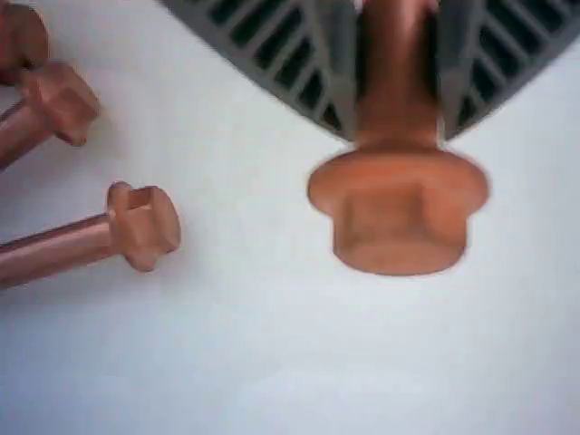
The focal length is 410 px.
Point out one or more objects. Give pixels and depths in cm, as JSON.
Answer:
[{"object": "copper bolt", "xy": [399, 208], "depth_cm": 7.3}]

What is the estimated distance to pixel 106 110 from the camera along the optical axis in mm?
185

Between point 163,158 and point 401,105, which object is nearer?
point 401,105

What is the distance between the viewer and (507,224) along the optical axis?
0.203 metres

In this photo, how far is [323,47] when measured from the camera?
0.064 meters

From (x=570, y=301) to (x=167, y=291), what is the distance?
20.6cm

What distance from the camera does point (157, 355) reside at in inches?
8.40

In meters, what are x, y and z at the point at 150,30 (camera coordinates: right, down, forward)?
(-0.056, -0.078, 0.178)

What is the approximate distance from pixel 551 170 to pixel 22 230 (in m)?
0.253

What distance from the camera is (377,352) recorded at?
217 mm

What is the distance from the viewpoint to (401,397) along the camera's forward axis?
22.2cm

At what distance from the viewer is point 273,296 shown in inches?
8.23

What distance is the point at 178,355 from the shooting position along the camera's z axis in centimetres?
21.4

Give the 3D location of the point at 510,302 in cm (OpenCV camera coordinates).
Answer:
(11.8, 4.6, 21.2)

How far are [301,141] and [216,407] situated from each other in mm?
147

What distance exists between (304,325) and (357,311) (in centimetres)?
2.8

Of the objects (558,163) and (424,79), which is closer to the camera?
(424,79)
